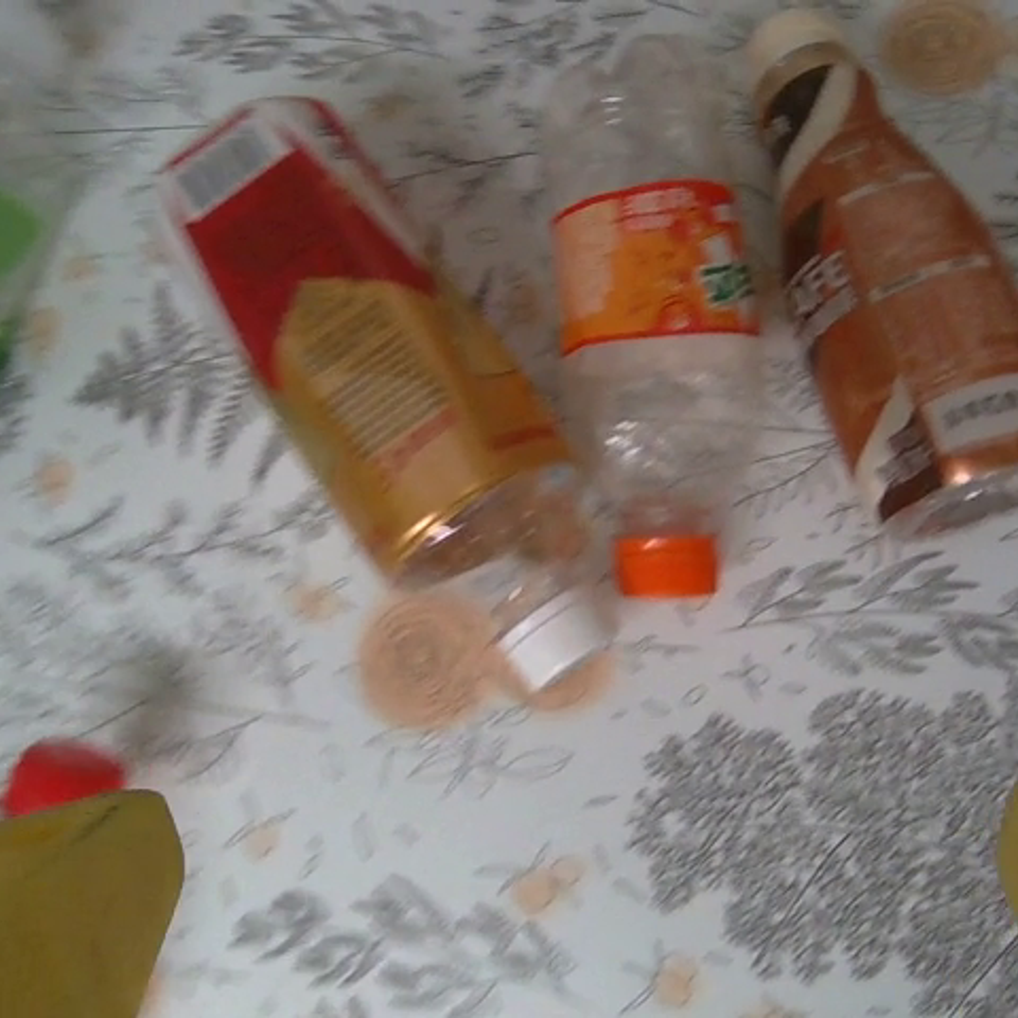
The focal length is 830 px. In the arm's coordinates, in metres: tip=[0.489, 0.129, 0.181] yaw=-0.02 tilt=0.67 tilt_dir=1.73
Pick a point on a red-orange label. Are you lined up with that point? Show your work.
Red-orange label: pixel (650, 255)
Where the gripper would land, going straight down: (656, 741)
Gap right in the image ~ 0.006 m
Gap up in the image ~ 0.128 m
Image right, in the arm's axes = (cos(yaw), sin(yaw)) = (cos(-0.02), sin(-0.02)) = (1.000, -0.020)
Image up, in the arm's axes = (-sin(yaw), cos(yaw)) = (0.020, 1.000)
Move = gap right * image right + gap up * image up = 0.006 * (1.000, -0.020) + 0.128 * (0.020, 1.000) = (0.009, 0.128) m
Target = tip + move = (0.489, 0.129) + (0.009, 0.128) = (0.498, 0.257) m
Distance to move = sqrt(0.009**2 + 0.128**2) = 0.128 m
Lined up (within 0.02 m)? 0.128 >= 0.02, so no
